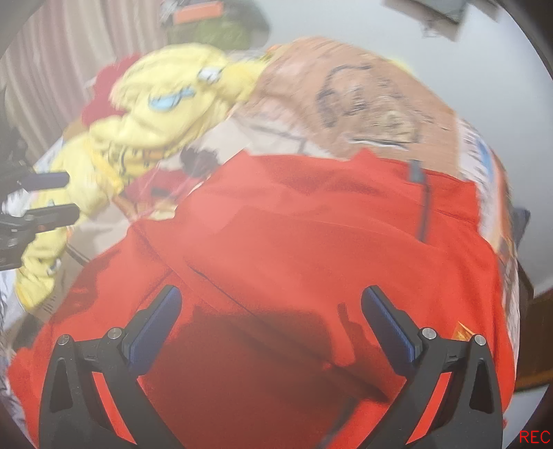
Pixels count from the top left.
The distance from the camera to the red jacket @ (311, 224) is 7.9 in.
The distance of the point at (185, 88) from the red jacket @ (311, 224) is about 11.0 in.
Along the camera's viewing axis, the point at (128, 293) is 5.8 in out.
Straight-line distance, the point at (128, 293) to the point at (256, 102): 14.5 in.
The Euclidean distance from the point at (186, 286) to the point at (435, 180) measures 13.2 in.
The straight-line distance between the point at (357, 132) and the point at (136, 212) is 15.4 in.
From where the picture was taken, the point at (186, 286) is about 6.4 in away.
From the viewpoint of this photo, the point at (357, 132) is 13.4 in away.
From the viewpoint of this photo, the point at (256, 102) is 13.7 in away.
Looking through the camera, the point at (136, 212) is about 10.2 in away.
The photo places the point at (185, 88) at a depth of 10.2 in.
